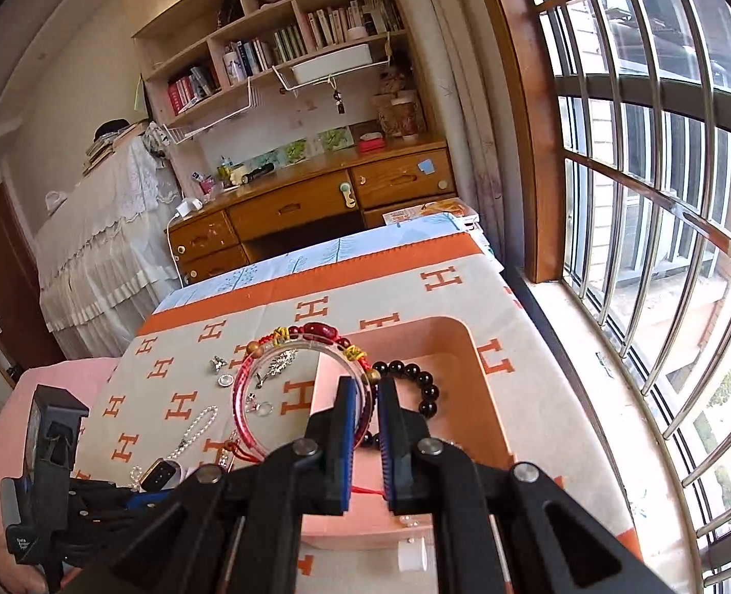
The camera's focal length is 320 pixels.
Q1. Compute the depth difference, the spot at (417, 293) minus the spot at (413, 330).
A1. The spot at (417, 293) is farther by 10.7 cm.

Q2. What depth does the camera see the spot at (354, 206) at?
A2. Depth: 106.0 cm.

Q3. Of the spot at (125, 277) and the spot at (341, 256), which is a longer way from the camera?
A3. The farther one is the spot at (125, 277).

